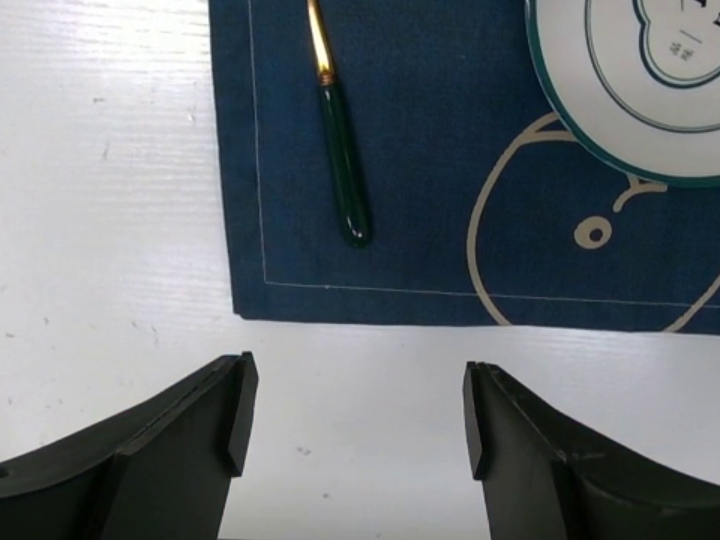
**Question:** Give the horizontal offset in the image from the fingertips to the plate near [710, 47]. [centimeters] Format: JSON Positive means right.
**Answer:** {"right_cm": 15.9}

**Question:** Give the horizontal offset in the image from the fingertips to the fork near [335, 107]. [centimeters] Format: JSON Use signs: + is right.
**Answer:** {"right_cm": -1.7}

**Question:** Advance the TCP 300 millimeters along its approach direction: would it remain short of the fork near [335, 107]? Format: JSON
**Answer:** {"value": false}

